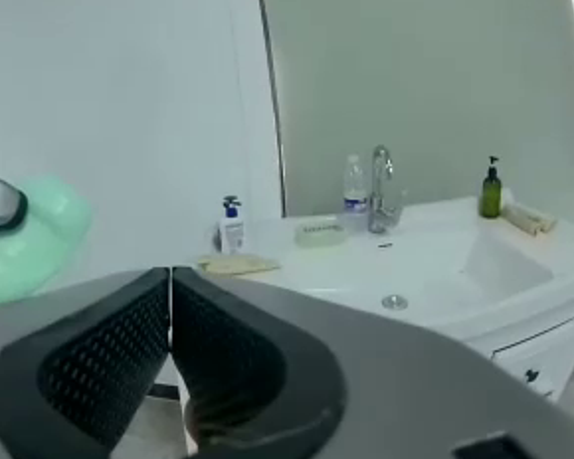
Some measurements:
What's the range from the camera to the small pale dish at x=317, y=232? 89.9 centimeters
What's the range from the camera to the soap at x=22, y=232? 11.4 centimeters
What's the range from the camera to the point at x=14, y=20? 61.5 centimeters
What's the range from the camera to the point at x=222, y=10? 72.9 centimeters
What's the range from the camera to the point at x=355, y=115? 107.2 centimeters
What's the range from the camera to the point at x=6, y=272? 10.8 centimeters
